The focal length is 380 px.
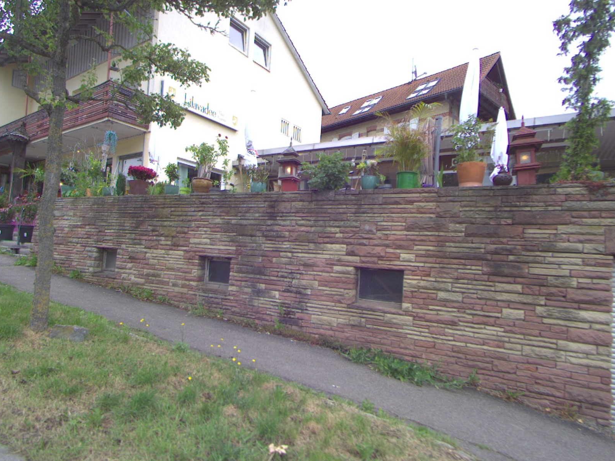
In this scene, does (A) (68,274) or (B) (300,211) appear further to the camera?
(A) (68,274)

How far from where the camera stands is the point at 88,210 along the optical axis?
8628mm

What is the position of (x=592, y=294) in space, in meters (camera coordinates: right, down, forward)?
(3.22, 0.70, 4.41)

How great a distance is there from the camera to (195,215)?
23.4 feet

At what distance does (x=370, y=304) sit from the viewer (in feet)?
18.7

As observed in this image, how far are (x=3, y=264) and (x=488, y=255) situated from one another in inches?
417

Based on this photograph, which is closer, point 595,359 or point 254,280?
point 595,359

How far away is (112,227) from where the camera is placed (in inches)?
321

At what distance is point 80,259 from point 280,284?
532cm

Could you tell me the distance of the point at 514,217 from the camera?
486 cm

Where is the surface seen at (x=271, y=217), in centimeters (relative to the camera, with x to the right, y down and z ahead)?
(-60, -21, 637)

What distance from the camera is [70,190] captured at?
30.0 feet

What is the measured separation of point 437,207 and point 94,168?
7.71 metres

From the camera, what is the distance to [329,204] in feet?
19.5

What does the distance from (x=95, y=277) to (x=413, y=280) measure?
6827 millimetres

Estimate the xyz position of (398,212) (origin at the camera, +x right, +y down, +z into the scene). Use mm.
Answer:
(1300, -244, 5507)

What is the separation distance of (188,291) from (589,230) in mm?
6096

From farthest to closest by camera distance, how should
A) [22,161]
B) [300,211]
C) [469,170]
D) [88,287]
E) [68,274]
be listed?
1. [22,161]
2. [68,274]
3. [88,287]
4. [300,211]
5. [469,170]

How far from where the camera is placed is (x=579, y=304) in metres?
4.47

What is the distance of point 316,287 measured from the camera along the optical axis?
5878 mm

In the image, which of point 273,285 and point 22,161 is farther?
point 22,161

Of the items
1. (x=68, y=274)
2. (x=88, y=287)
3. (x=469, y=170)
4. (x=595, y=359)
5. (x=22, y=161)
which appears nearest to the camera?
(x=595, y=359)

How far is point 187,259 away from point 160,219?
1.10 meters
